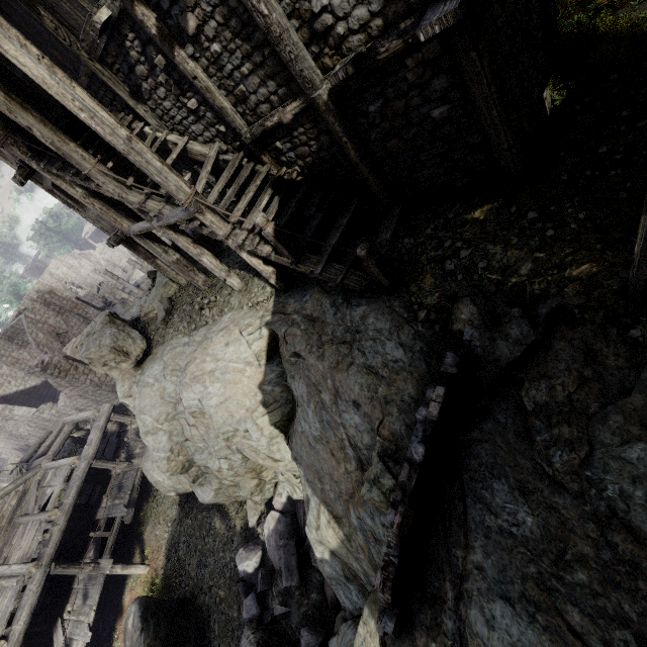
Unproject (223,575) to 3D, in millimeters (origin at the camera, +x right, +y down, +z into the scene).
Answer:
(-3804, 9636, 12359)

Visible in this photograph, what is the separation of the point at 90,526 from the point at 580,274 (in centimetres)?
2225

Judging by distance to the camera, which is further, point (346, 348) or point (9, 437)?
point (9, 437)

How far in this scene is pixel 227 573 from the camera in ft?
40.2

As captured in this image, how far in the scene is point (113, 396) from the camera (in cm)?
2305

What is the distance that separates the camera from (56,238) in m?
59.7

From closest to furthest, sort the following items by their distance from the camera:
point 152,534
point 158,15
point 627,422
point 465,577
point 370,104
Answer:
point 627,422, point 465,577, point 370,104, point 158,15, point 152,534

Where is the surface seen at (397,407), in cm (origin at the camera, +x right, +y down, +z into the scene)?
(119, 135, 516)

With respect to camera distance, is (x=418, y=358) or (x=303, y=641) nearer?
(x=418, y=358)

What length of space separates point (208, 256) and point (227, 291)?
1.66m

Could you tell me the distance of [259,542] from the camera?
11.0 metres

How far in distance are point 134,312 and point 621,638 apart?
19.5m

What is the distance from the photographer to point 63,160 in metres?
8.10

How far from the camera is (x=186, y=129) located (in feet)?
26.7

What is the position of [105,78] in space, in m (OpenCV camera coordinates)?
(-5.08, -5.72, 7.55)

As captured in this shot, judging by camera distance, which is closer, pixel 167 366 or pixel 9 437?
pixel 167 366

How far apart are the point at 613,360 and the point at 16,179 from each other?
14976mm

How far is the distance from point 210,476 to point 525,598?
11218 millimetres

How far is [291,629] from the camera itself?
905 cm

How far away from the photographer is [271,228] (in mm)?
6434

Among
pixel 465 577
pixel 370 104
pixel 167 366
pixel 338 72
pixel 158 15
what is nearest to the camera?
pixel 465 577

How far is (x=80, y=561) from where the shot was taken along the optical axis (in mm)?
13977

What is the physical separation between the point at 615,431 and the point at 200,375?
31.2 feet
